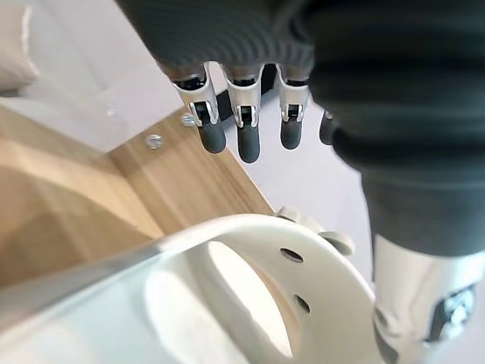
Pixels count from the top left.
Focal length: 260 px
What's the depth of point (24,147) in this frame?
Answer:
Around 4.3 inches
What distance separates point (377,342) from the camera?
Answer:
Around 2.8 inches
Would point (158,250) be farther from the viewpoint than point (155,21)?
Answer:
Yes
